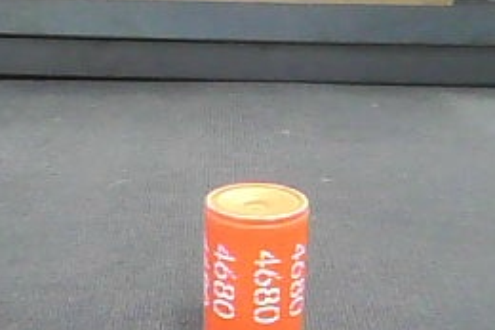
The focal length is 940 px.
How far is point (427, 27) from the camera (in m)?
0.908
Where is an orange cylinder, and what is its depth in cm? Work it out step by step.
Pixel: (256, 241)
Endpoints: (204, 281), (305, 284)
Size in the image = sqrt((305 - 204)**2 + (284 - 281)**2) = 101 px
Real size ~ 4.4 cm
Distance = focal length * real size / size in the image = 940 * 4.4 / 101 = 41.0 cm
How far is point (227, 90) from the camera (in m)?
0.909
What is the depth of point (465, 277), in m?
0.533
